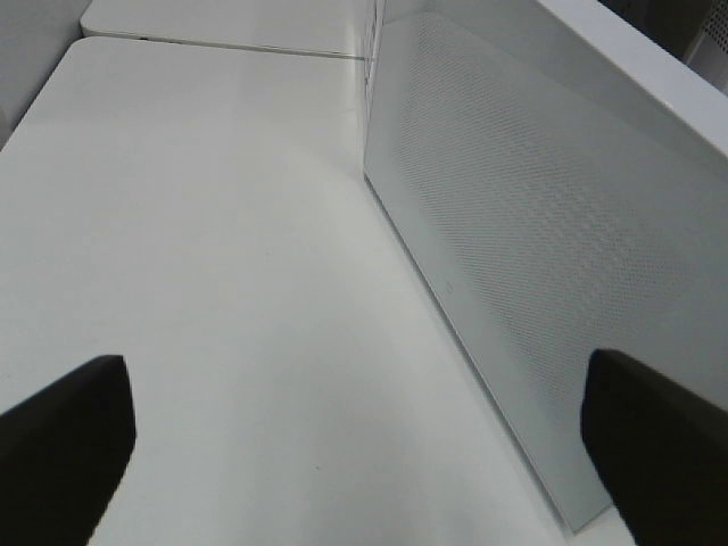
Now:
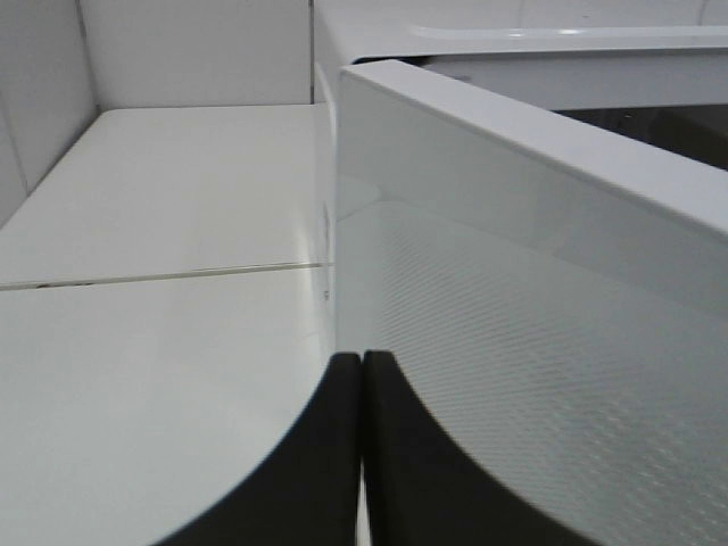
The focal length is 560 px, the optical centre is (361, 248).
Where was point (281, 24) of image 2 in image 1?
out of view
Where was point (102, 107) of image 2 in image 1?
out of view
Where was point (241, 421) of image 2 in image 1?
[295, 157]
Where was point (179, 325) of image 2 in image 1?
[250, 87]
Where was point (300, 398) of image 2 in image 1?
[338, 150]
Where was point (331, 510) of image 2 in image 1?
on the gripper
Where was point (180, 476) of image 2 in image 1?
[253, 181]
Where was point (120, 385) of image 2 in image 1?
[208, 120]
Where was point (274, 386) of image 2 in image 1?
[320, 139]
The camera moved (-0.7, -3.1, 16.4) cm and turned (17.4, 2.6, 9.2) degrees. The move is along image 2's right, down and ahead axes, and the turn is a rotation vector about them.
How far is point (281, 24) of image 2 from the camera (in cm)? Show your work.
In image 1: out of view, so can't triangulate
Depth ≈ 99.8 cm
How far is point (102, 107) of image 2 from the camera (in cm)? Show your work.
In image 1: out of view, so can't triangulate
Depth ≈ 104.8 cm
